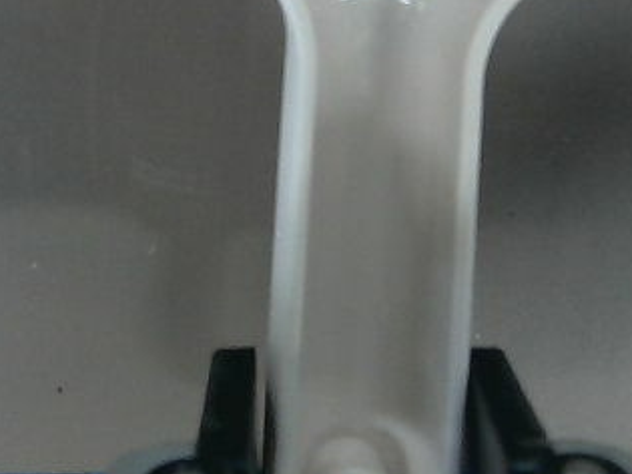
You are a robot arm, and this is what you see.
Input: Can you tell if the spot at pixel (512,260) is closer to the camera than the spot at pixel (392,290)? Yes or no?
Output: no
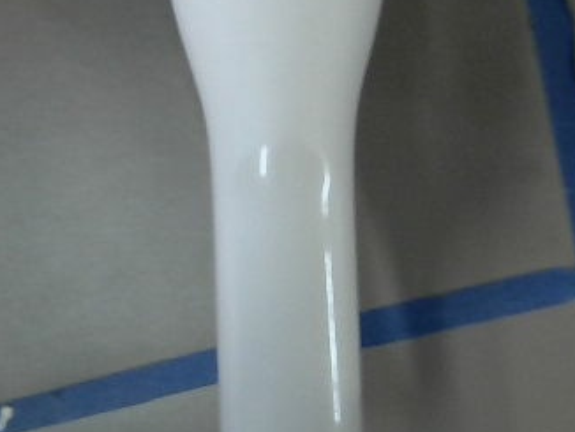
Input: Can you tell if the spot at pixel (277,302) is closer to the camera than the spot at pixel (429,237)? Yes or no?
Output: yes
